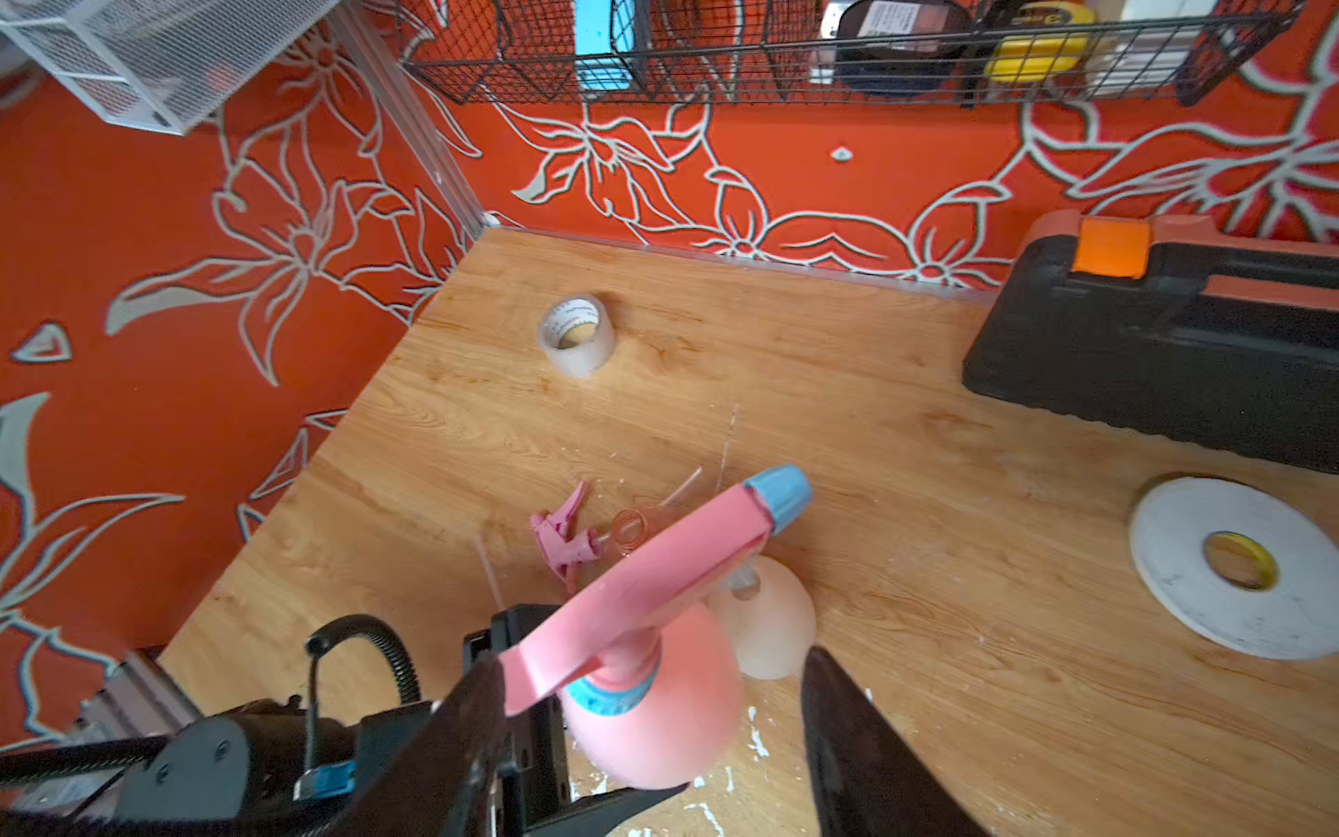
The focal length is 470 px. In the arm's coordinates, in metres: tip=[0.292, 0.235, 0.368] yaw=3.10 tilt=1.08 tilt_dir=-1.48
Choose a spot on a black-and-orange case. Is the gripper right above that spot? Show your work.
Black-and-orange case: pixel (1160, 348)
Going straight down, the gripper lands at: (735, 720)
Offset right in the picture: about 0.303 m
Offset up in the picture: about 0.206 m
Picture right, in the arm's axes = (cos(yaw), sin(yaw)) = (cos(3.10), sin(3.10)) = (-0.999, 0.042)
Picture up, in the arm's axes = (-sin(yaw), cos(yaw)) = (-0.042, -0.999)
Move = offset right * picture right + offset up * picture up = 0.303 * (-0.999, 0.042) + 0.206 * (-0.042, -0.999) = (-0.311, -0.193) m
Target = tip + move = (0.292, 0.235) + (-0.311, -0.193) = (-0.019, 0.042) m
Distance to move = sqrt((-0.311)^2 + (-0.193)^2) = 0.366 m
Lined up (within 0.02 m)? 0.366 >= 0.02, so no
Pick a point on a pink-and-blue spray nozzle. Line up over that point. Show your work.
Pink-and-blue spray nozzle: pixel (674, 564)
Going straight down, the gripper lands at: (735, 720)
Offset right in the picture: about 0.002 m
Offset up in the picture: about 0.023 m
Picture right, in the arm's axes = (cos(yaw), sin(yaw)) = (cos(3.10), sin(3.10)) = (-0.999, 0.042)
Picture up, in the arm's axes = (-sin(yaw), cos(yaw)) = (-0.042, -0.999)
Move = offset right * picture right + offset up * picture up = 0.002 * (-0.999, 0.042) + 0.023 * (-0.042, -0.999) = (-0.003, -0.023) m
Target = tip + move = (0.292, 0.235) + (-0.003, -0.023) = (0.289, 0.212) m
Distance to move = sqrt((-0.003)^2 + (-0.023)^2) = 0.023 m
Lined up before the move (within 0.02 m)? 0.023 >= 0.02, so no
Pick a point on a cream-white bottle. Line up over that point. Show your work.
Cream-white bottle: pixel (768, 622)
Going straight down, the gripper lands at: (735, 720)
Offset right in the picture: about 0.018 m
Offset up in the picture: about 0.055 m
Picture right, in the arm's axes = (cos(yaw), sin(yaw)) = (cos(3.10), sin(3.10)) = (-0.999, 0.042)
Picture up, in the arm's axes = (-sin(yaw), cos(yaw)) = (-0.042, -0.999)
Move = offset right * picture right + offset up * picture up = 0.018 * (-0.999, 0.042) + 0.055 * (-0.042, -0.999) = (-0.020, -0.054) m
Target = tip + move = (0.292, 0.235) + (-0.020, -0.054) = (0.272, 0.181) m
Distance to move = sqrt((-0.020)^2 + (-0.054)^2) = 0.058 m
Lined up before the move (within 0.02 m)? 0.058 >= 0.02, so no
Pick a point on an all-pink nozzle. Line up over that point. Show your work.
All-pink nozzle: pixel (561, 540)
Going straight down, the gripper lands at: (735, 720)
Offset right in the picture: about -0.186 m
Offset up in the picture: about 0.157 m
Picture right, in the arm's axes = (cos(yaw), sin(yaw)) = (cos(3.10), sin(3.10)) = (-0.999, 0.042)
Picture up, in the arm's axes = (-sin(yaw), cos(yaw)) = (-0.042, -0.999)
Move = offset right * picture right + offset up * picture up = -0.186 * (-0.999, 0.042) + 0.157 * (-0.042, -0.999) = (0.179, -0.165) m
Target = tip + move = (0.292, 0.235) + (0.179, -0.165) = (0.471, 0.070) m
Distance to move = sqrt(0.179^2 + (-0.165)^2) = 0.243 m
Lined up before the move (within 0.02 m)? 0.243 >= 0.02, so no
